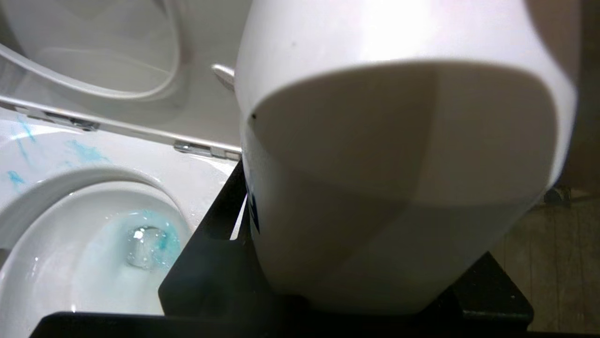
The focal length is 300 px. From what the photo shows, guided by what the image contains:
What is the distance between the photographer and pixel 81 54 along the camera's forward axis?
1.083 feet

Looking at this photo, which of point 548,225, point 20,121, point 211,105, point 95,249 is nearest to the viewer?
point 211,105

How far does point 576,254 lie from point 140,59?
1.280m

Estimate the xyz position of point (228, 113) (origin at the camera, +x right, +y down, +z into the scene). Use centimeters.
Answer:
(-8.7, -6.6, 35.5)

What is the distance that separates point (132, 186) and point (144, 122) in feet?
0.475

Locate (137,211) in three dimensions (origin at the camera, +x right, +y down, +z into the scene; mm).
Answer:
(-307, 78, 557)

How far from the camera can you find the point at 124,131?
1.426 ft

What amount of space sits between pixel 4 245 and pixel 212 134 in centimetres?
34.3

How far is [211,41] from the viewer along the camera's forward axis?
259 millimetres

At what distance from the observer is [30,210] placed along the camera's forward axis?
43.5 cm

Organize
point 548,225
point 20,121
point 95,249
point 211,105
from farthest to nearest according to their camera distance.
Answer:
point 548,225 > point 95,249 > point 20,121 > point 211,105

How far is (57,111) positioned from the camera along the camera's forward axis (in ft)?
1.331

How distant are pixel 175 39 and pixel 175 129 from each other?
0.573ft

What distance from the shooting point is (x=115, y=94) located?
1.107ft

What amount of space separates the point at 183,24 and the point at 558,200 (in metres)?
1.260

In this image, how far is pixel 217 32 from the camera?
0.251 m

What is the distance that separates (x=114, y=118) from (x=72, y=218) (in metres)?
0.220

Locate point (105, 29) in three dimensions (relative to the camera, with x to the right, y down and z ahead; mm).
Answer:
(-197, -141, 300)

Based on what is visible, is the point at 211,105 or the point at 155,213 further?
the point at 155,213

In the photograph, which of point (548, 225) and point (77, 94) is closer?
point (77, 94)

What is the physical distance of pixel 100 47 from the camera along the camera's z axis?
1.051 ft

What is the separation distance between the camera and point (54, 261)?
19.31 inches

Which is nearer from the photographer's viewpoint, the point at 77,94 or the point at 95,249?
the point at 77,94
